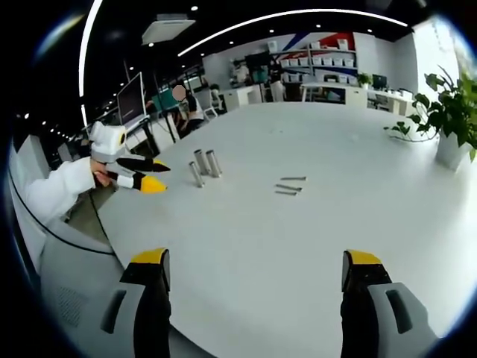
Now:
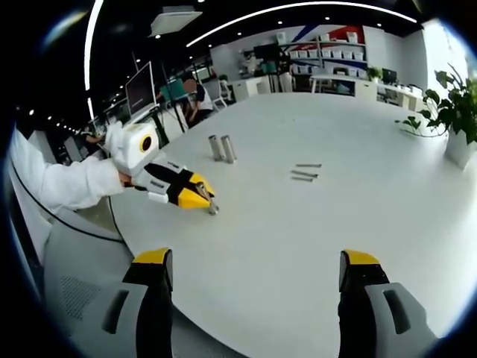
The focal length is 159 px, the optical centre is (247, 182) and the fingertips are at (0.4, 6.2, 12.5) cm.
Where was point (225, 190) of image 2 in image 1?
[211, 205]
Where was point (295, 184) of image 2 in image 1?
[280, 198]
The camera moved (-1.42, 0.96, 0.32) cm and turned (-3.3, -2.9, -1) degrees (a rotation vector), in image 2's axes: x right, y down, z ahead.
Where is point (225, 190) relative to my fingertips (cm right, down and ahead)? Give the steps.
Same point in image 1: (211, 205)
Lens distortion: small
Without the rotation = (211, 205) rotated by (3.3, 2.9, 1) degrees = (219, 195)
Shift in x = 219 - 225 = -6 px, too small to triangulate
Estimated depth ≈ 29.9 cm
Right of the camera = (x - centre x) × depth / focal length = (225 - 247) × 29.9 / 159 = -4.1 cm
Down from the camera = (y - centre y) × depth / focal length = (190 - 182) × 29.9 / 159 = 1.5 cm
From the fingertips = (right, down, depth) - fingertips = (-4.1, 1.5, 29.9) - (0.4, 6.2, 12.5) = (-4.5, -4.7, 17.4) cm
Is that point where the fingertips would close? no
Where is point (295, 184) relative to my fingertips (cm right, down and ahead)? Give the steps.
Same point in image 1: (280, 198)
Lens distortion: small
Without the rotation = (280, 198) rotated by (3.3, 2.9, 1) degrees = (288, 190)
Shift in x = 288 - 295 = -7 px, too small to triangulate
Estimated depth ≈ 27.2 cm
Right of the camera ≈ 8.4 cm
Down from the camera ≈ 0.3 cm
From the fingertips = (right, down, depth) - fingertips = (8.4, 0.3, 27.2) - (0.4, 6.2, 12.5) = (8.0, -5.9, 14.7) cm
Is that point where the fingertips would close? no
